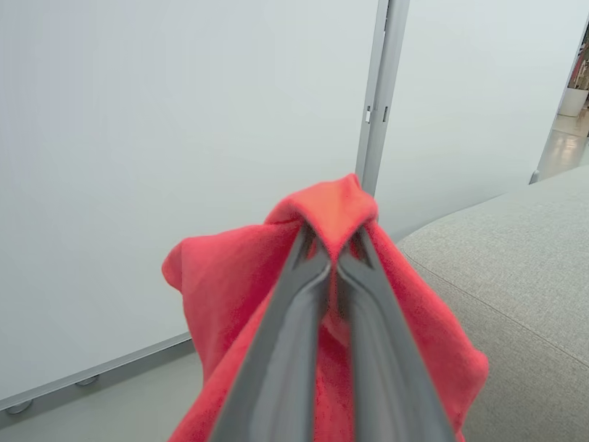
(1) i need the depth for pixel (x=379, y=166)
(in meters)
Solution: 0.826 m
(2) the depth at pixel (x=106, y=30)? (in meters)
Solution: 0.423 m
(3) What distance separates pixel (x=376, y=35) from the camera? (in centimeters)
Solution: 65.7 cm
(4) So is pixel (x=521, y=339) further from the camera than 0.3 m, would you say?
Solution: yes
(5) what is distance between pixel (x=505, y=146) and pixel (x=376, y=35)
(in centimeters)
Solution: 74.5 cm
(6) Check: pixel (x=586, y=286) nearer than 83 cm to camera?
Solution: yes
